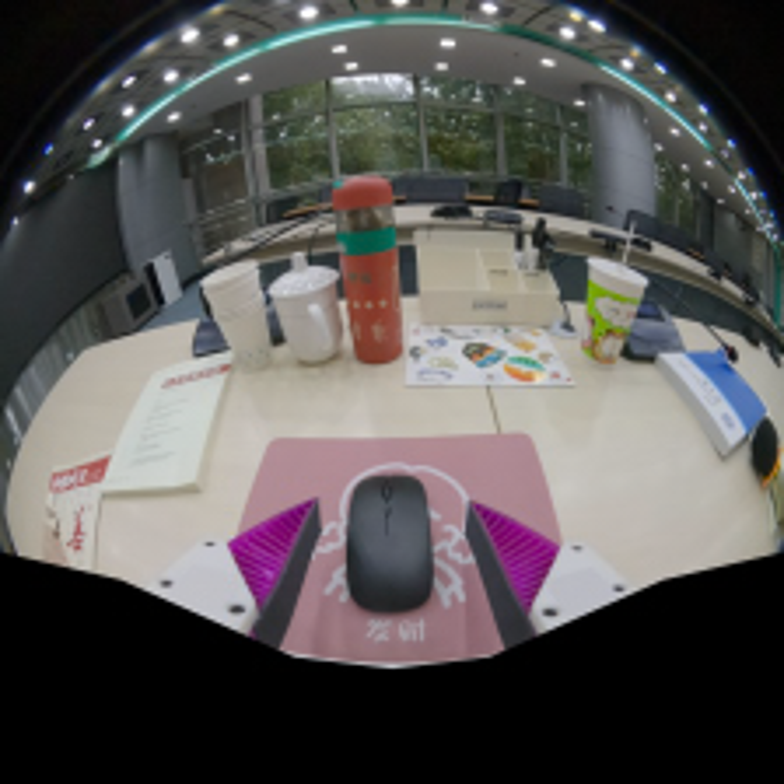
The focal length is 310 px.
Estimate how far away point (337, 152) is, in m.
3.645
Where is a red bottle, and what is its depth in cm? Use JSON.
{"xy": [362, 208], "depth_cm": 27.1}
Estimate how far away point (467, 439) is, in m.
0.281
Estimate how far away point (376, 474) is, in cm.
25.8
